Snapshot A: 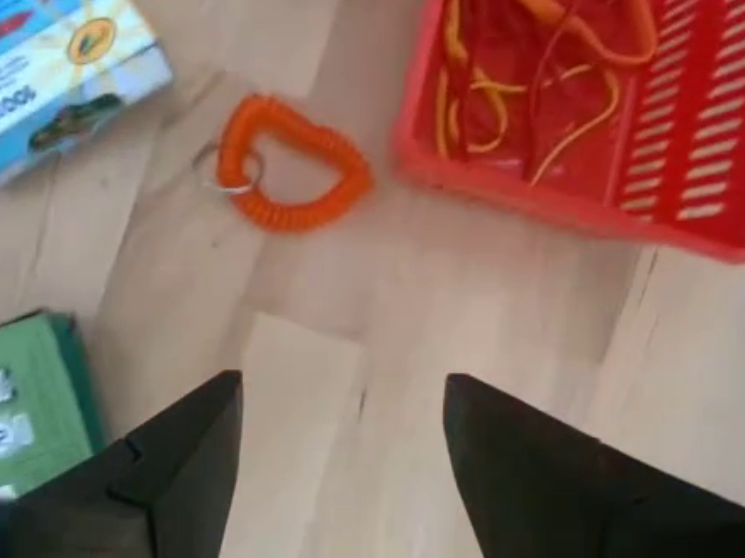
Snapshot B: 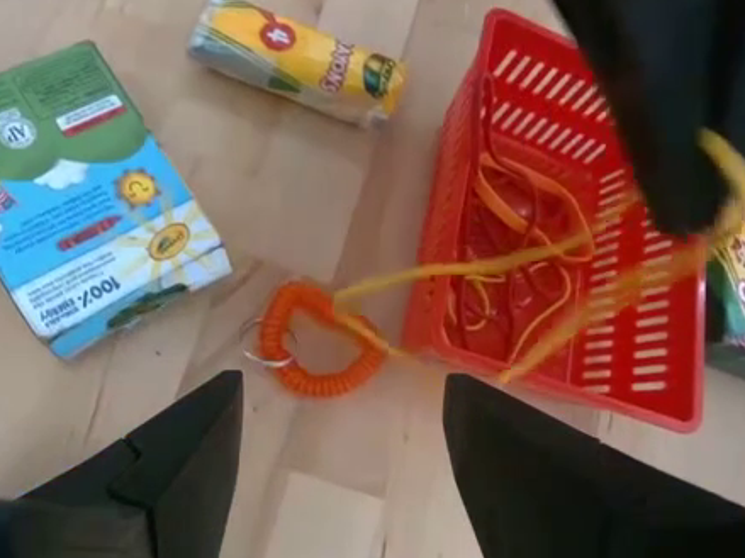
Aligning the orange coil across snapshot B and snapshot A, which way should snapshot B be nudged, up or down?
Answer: Up
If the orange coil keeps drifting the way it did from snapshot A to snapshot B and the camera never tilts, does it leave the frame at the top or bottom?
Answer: Bottom
